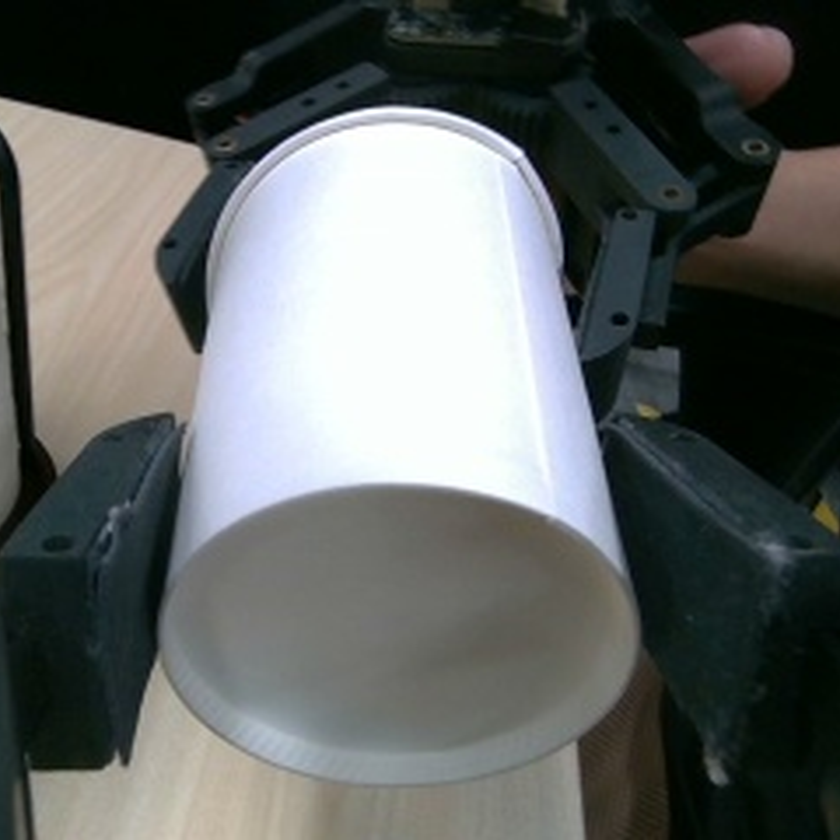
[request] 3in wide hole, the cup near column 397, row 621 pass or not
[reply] yes
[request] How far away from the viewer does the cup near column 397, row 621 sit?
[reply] The cup near column 397, row 621 sits about 78mm away.
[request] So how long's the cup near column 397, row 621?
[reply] Somewhere around 101mm.
